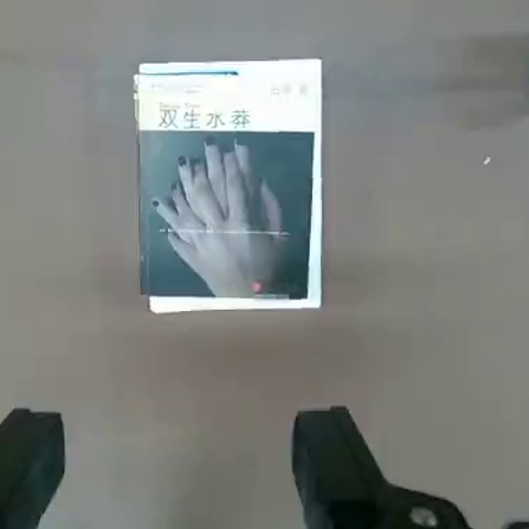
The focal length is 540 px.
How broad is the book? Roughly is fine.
17 cm
